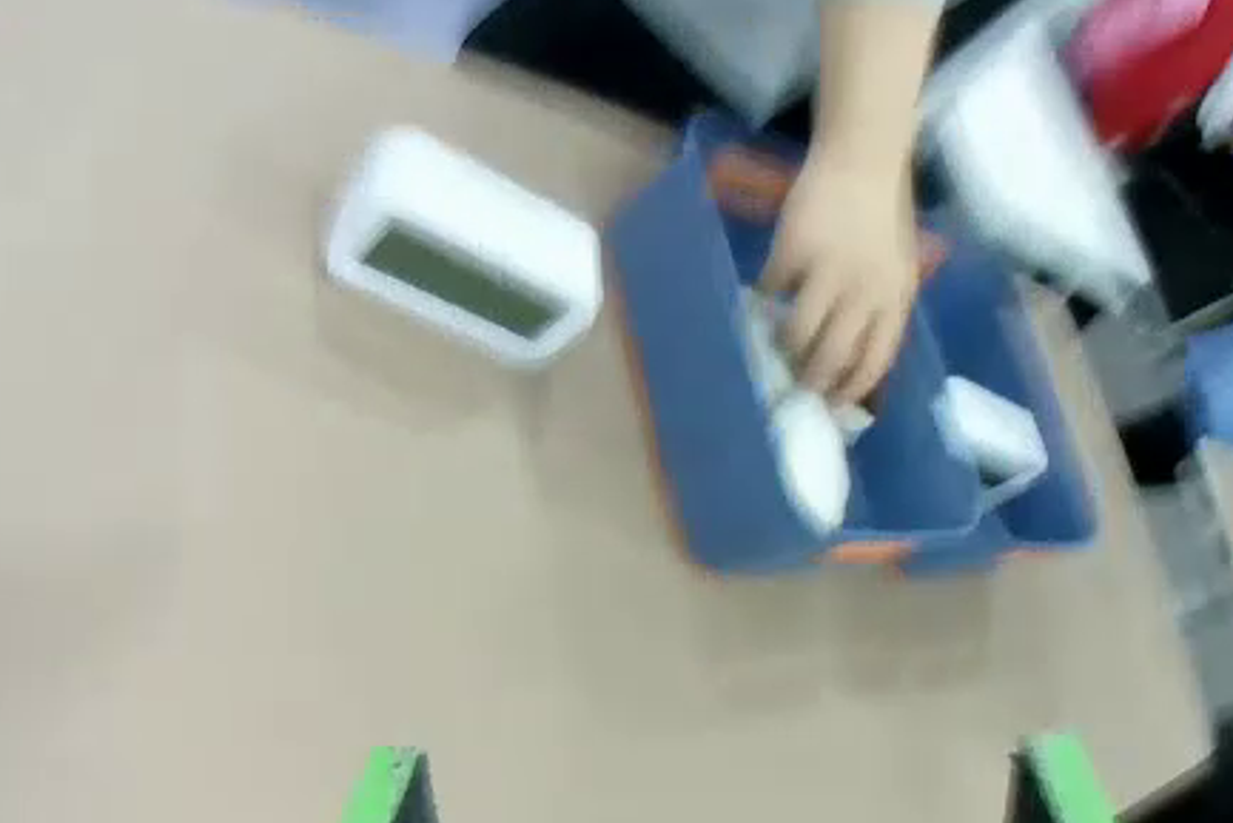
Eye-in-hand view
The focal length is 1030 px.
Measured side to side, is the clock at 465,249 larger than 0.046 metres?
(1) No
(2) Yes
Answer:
2
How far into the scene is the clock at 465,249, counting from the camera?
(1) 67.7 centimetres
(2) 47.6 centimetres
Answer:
2
